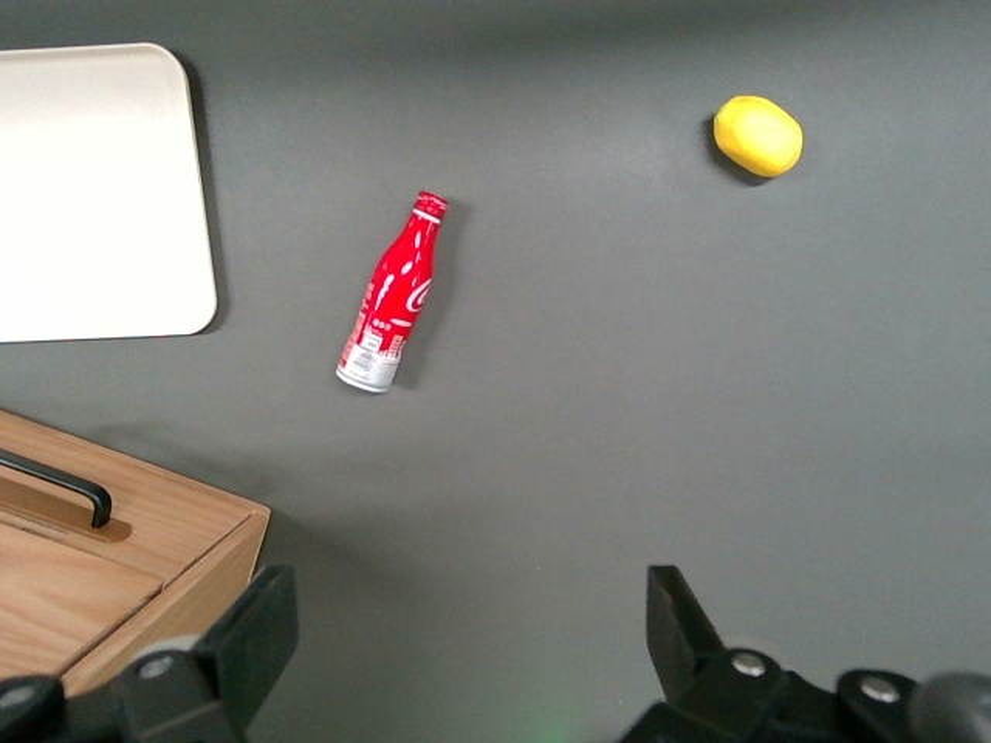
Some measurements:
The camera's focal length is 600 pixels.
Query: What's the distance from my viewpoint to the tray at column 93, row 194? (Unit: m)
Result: The camera is 0.570 m from the tray at column 93, row 194.
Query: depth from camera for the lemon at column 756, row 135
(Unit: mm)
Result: The depth is 498 mm.
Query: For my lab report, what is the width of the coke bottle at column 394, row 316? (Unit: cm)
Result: roughly 5.3 cm
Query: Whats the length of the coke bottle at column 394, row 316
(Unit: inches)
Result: Around 7.6 in long.
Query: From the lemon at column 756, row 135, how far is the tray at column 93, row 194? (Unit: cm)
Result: Estimated: 61.3 cm.
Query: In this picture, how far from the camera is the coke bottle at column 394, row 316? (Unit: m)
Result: It's 0.551 m away.
